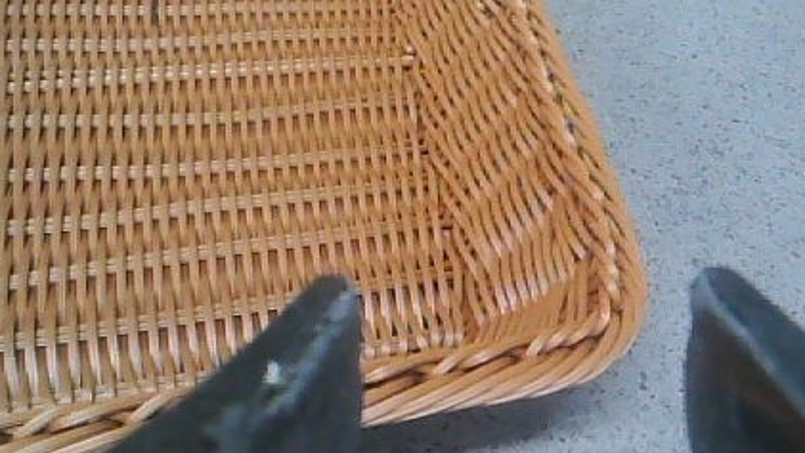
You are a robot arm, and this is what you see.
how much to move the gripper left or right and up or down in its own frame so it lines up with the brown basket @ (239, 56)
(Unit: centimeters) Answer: 10.4 to the left; 3.4 down
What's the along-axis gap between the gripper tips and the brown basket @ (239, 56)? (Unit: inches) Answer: 9.8
